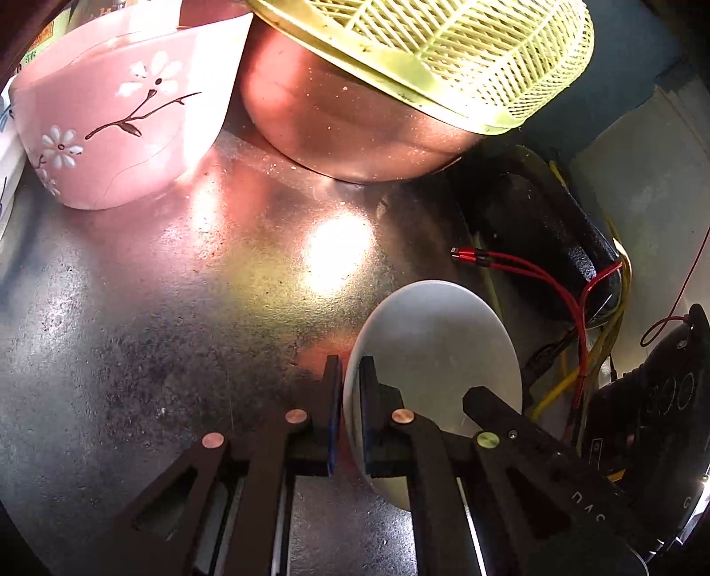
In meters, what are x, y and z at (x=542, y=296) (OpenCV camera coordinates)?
(0.172, 0.001, 0.207)

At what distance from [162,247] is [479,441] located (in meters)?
0.171

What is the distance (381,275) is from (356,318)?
0.121 ft

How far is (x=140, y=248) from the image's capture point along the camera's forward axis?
0.118 metres

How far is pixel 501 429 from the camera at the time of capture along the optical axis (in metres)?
0.111

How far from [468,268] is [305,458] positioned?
20.7cm

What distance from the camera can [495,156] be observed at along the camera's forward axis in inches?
7.05

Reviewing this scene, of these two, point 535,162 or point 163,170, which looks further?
point 535,162

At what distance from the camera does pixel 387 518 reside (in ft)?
0.389

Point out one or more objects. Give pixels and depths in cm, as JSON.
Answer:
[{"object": "small white plate", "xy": [437, 355], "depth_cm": 14.3}, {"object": "speckled metal worktop", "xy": [147, 337], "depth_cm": 10.6}, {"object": "copper pot", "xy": [337, 129], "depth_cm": 13.4}]

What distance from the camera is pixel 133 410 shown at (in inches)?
3.53

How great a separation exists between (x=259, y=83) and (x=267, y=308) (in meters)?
0.137

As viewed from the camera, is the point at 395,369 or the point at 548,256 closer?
the point at 395,369

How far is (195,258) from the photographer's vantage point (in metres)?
0.132

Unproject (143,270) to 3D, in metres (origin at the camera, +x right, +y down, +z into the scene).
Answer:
(-0.114, -0.013, 0.115)

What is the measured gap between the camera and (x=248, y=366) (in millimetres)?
125

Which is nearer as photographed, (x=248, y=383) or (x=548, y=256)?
(x=248, y=383)

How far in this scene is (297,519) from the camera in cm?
10.2
